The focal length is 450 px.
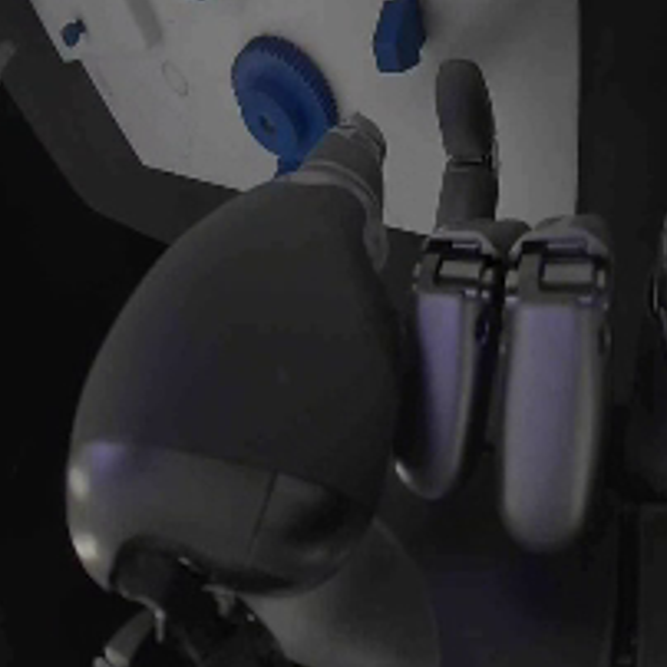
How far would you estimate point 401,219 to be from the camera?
9.44 inches

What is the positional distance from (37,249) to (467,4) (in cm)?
116.5

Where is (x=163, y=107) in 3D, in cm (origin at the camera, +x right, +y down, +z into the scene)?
(-12.5, -12.3, 29.2)

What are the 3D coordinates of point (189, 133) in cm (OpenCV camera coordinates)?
(-10.5, -11.0, 30.0)

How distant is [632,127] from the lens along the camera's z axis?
0.134 metres

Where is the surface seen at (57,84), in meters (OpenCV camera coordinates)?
(-0.297, -0.188, 0.394)

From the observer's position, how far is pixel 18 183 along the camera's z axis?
3.000ft

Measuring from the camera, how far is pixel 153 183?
1.379 ft

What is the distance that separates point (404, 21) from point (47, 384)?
4.213 ft

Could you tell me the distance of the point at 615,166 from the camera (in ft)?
0.493

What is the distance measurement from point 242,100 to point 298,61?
0.120ft

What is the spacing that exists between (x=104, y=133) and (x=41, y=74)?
0.356 ft

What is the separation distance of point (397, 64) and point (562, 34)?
57 millimetres

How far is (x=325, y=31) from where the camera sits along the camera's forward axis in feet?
0.557

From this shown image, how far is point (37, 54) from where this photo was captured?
0.377 m

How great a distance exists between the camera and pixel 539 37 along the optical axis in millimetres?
124

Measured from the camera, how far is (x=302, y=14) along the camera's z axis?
170 millimetres

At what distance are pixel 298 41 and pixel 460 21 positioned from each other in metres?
0.079
